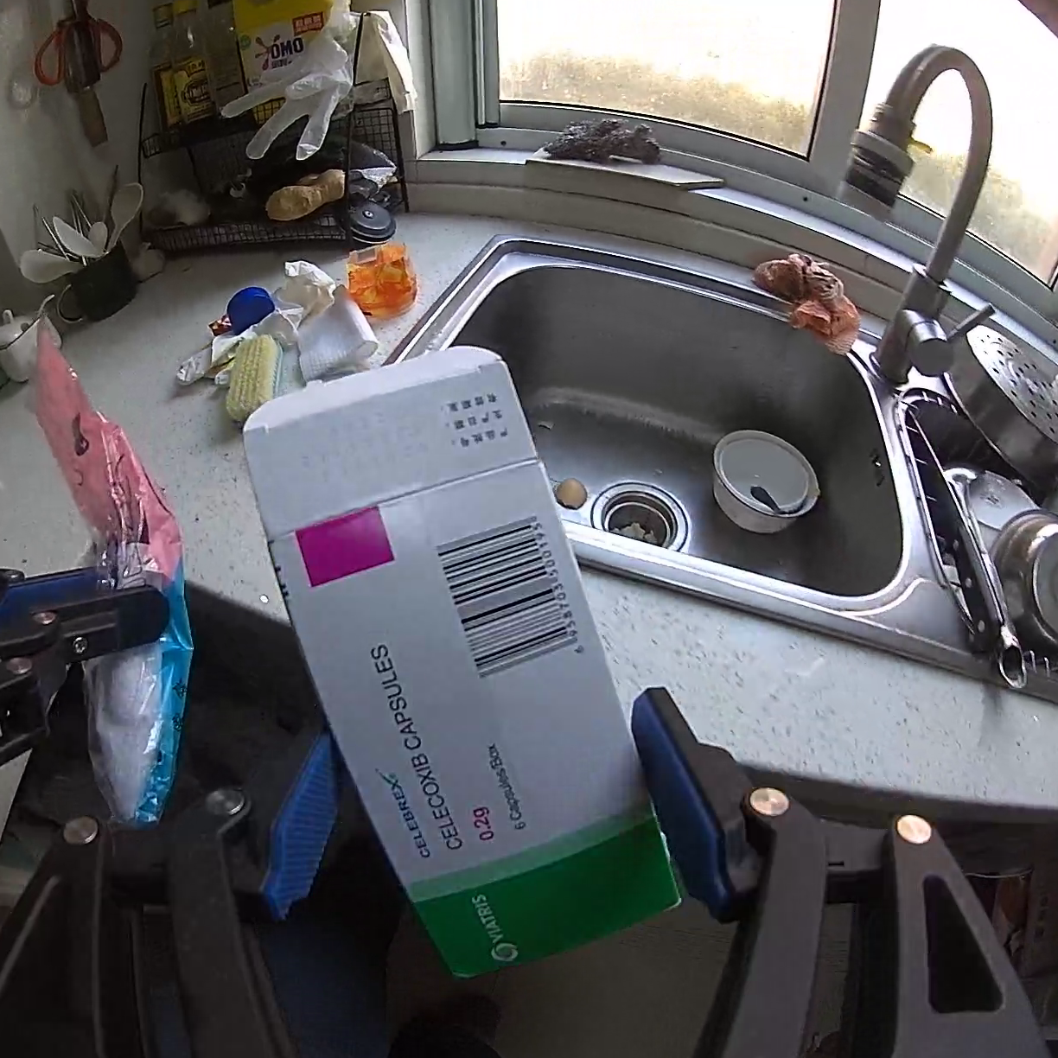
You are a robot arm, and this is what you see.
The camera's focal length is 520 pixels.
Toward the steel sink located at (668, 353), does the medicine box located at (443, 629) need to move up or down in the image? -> up
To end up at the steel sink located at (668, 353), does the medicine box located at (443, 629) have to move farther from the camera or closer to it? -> farther
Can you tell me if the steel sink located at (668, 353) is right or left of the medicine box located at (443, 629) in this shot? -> right
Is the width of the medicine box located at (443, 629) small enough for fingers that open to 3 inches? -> Yes
